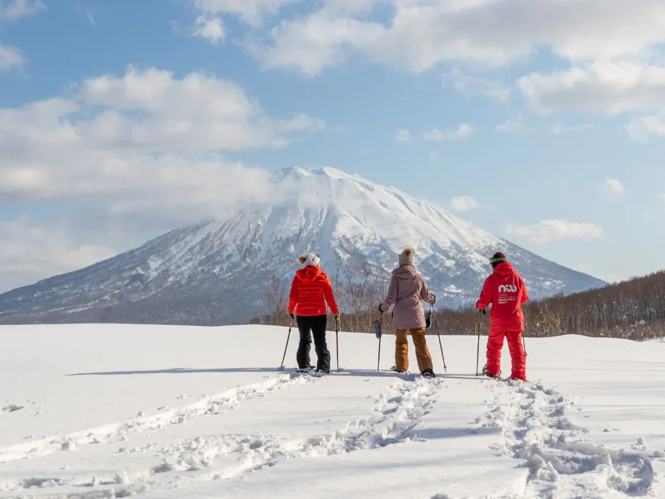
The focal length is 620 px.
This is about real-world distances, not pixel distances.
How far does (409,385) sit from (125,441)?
13.0 feet

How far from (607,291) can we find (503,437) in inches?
2433

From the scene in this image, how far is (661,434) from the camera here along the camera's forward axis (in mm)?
4986

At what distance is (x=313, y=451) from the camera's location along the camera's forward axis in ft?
15.8

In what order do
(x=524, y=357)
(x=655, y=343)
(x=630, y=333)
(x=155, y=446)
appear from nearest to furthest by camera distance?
(x=155, y=446) → (x=524, y=357) → (x=655, y=343) → (x=630, y=333)

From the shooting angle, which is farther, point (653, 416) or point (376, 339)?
point (376, 339)

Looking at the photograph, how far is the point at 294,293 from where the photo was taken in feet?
33.1

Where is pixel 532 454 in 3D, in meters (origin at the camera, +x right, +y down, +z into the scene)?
(1.47, 1.51, 4.54)

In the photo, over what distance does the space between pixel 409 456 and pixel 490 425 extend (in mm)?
1272

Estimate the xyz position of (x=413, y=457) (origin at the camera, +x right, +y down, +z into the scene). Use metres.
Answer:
(0.60, 1.53, 4.52)

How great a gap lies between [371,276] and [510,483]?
27104 mm

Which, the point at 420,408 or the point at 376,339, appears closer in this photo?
the point at 420,408

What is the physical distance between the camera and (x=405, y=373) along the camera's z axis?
964 cm

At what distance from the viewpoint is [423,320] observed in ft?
31.8

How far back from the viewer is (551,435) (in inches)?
203

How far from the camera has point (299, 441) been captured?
507 centimetres

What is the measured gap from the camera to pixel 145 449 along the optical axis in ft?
16.7

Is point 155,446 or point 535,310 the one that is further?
point 535,310

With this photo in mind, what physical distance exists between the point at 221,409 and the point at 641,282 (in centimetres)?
6187

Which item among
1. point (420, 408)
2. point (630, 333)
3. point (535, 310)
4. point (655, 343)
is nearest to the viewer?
point (420, 408)

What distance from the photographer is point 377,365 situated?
1129cm

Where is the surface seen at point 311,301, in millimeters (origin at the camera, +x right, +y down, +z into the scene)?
(-337, 847, 10079)

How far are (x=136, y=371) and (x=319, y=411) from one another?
454 cm
